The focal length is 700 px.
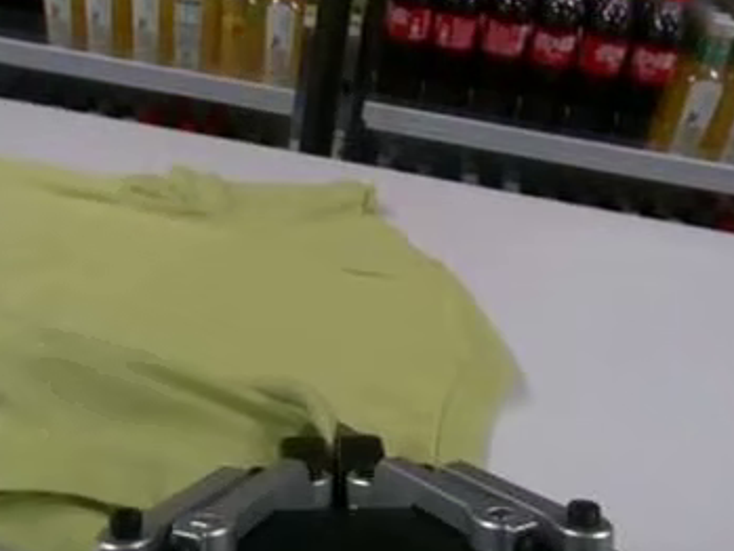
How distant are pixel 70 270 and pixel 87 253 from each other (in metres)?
0.02

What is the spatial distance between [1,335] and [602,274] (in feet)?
1.22

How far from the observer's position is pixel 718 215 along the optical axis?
4.029ft

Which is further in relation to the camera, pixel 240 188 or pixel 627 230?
pixel 627 230

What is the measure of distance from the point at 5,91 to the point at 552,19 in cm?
99.4

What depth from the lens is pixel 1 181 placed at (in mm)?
452

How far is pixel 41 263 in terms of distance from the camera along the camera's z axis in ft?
1.23

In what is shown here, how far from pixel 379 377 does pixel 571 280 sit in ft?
0.62

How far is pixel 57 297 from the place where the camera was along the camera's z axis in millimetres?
350

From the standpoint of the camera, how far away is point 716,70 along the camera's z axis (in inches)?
39.99

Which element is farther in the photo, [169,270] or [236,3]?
[236,3]

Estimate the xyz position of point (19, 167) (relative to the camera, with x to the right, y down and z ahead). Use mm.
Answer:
(-245, -76, 475)

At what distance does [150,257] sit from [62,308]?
69mm

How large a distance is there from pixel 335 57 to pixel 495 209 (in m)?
0.50

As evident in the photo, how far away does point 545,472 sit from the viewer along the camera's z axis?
0.983 ft

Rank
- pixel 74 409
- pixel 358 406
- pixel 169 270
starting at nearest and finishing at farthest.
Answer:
pixel 74 409, pixel 358 406, pixel 169 270

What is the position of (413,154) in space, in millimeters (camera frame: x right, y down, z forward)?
(80, -218, 1280)

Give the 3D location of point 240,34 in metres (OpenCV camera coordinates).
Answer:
(-0.195, -0.368, 1.066)

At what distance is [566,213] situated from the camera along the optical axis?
0.57m

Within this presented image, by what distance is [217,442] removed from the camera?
27.4 centimetres

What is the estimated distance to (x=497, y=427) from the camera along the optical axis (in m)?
0.32

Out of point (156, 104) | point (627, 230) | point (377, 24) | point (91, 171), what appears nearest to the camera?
point (91, 171)

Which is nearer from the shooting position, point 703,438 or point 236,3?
point 703,438
